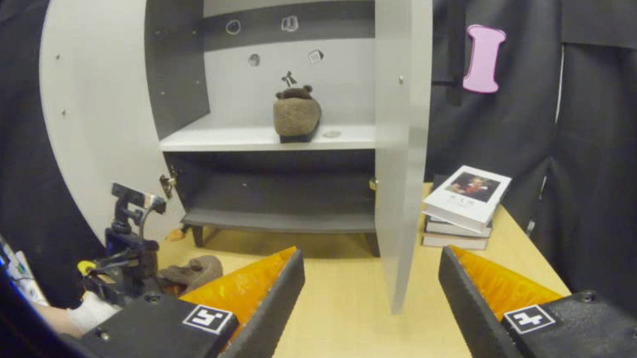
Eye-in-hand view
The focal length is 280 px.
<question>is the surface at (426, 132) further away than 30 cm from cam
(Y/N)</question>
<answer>N</answer>
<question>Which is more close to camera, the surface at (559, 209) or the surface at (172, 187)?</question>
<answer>The surface at (172, 187) is closest.</answer>
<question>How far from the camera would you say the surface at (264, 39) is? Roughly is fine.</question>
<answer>About 63 cm.</answer>
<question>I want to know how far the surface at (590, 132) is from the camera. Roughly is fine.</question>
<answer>It's 58 cm away.</answer>
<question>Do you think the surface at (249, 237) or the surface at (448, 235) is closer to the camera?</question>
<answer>That's the surface at (448, 235).</answer>
